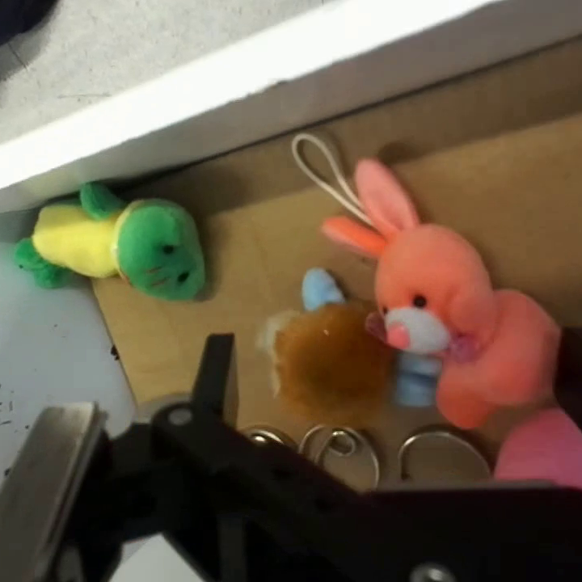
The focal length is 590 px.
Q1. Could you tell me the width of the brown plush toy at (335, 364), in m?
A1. 0.045 meters

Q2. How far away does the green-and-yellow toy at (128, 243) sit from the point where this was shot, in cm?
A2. 21.0 centimeters

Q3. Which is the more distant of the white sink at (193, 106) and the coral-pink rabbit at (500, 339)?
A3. the coral-pink rabbit

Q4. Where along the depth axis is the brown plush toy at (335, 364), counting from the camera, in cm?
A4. 20.3 centimeters

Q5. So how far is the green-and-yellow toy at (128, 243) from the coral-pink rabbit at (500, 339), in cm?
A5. 12.9 centimeters

